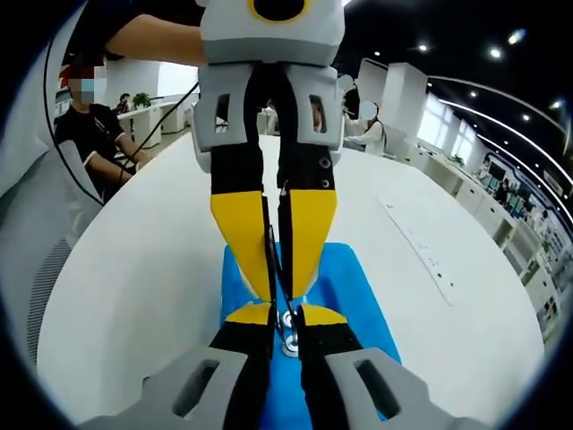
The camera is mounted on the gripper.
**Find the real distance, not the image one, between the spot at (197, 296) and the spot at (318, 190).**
6.4 inches

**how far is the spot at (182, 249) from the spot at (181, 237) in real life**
0.8 inches

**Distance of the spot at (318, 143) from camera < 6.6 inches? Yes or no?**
yes

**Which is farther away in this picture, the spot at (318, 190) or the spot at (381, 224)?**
the spot at (381, 224)

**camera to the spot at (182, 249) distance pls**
8.1 inches

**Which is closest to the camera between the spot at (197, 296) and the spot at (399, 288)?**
the spot at (197, 296)

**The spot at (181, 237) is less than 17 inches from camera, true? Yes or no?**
yes

